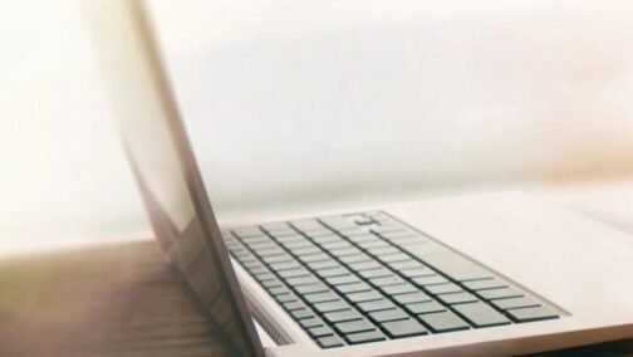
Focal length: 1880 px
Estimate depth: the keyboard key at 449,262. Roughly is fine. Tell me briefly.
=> I'd say 1029 mm.
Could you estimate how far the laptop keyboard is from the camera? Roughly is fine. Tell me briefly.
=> That's 979 mm.
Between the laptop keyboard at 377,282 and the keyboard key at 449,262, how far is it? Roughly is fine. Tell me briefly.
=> Straight line: 61 mm.
